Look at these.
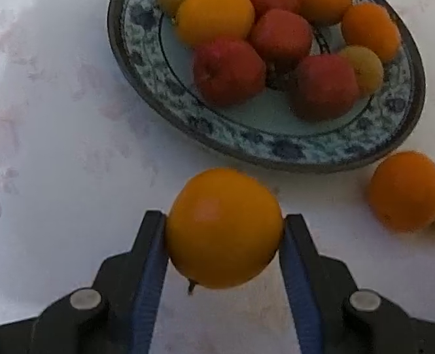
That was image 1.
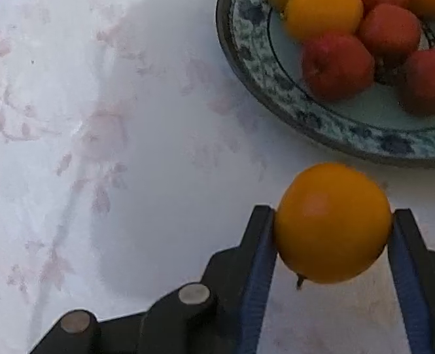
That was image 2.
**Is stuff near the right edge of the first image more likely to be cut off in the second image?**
yes

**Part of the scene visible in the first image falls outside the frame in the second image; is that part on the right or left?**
right

